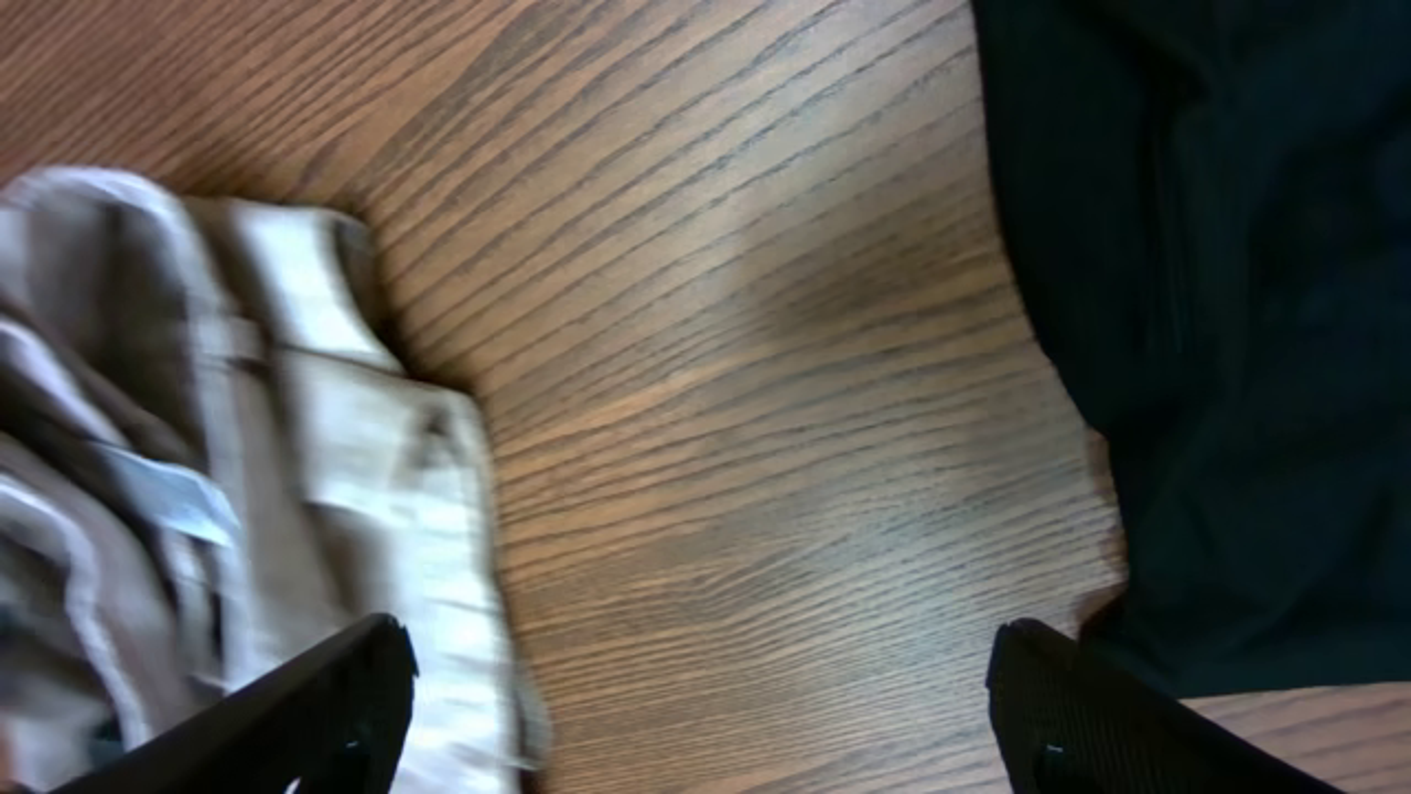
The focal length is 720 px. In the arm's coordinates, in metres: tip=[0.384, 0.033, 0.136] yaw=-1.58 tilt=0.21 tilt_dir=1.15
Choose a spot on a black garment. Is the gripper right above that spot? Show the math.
Black garment: pixel (1198, 117)
Going straight down, the gripper lands at: (791, 354)
Offset right in the picture ≈ 0.088 m
Offset up in the picture ≈ 0.069 m
Picture right, in the arm's axes = (cos(yaw), sin(yaw)) = (cos(-1.58), sin(-1.58)) = (-0.009, -1.000)
Picture up, in the arm's axes = (-sin(yaw), cos(yaw)) = (1.000, -0.009)
Move = offset right × picture right + offset up × picture up = 0.088 × (-0.009, -1.000) + 0.069 × (1.000, -0.009) = (0.068, -0.089) m
Target = tip + move = (0.384, 0.033) + (0.068, -0.089) = (0.452, -0.056) m
Distance to move = √(0.068² + (-0.089)²) = 0.112 m
Lined up (within 0.02 m)? 0.112 ≥ 0.02, so no
